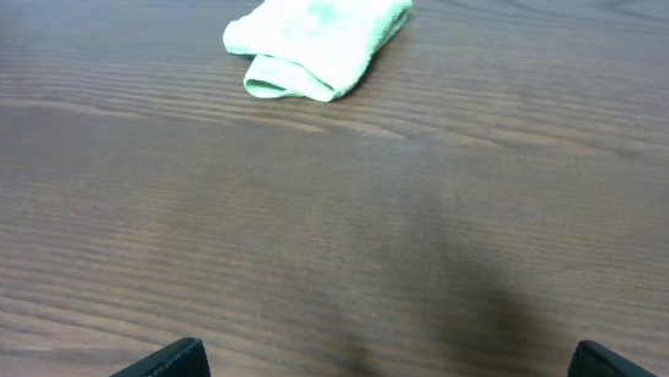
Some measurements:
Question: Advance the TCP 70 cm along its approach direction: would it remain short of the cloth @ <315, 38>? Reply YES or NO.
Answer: NO

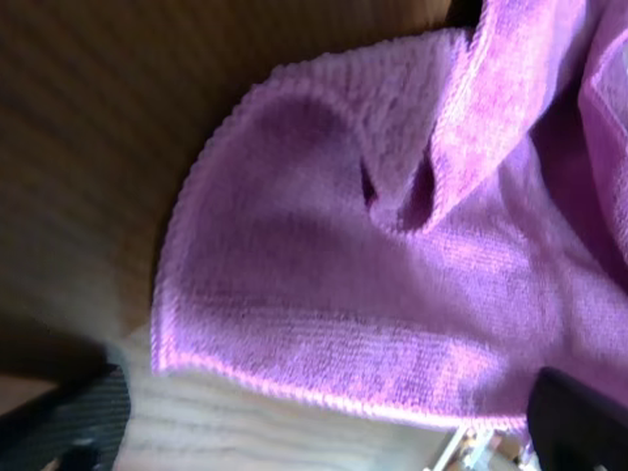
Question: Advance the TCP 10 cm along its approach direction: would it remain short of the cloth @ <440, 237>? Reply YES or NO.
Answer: NO

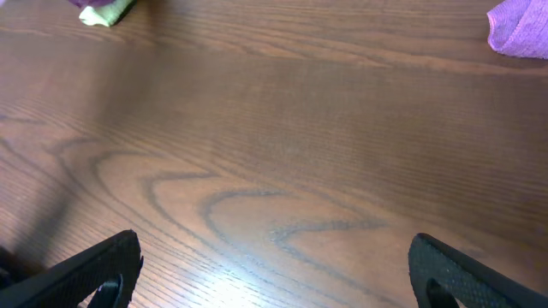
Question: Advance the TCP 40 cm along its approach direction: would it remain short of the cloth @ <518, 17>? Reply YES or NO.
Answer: NO

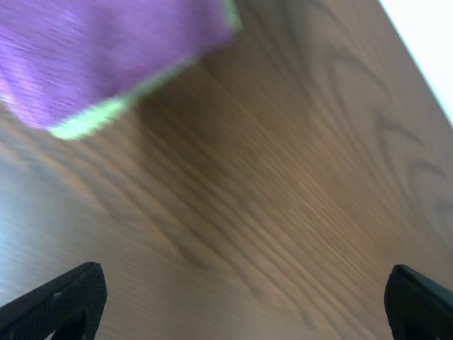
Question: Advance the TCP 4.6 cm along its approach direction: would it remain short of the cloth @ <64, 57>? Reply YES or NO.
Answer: YES

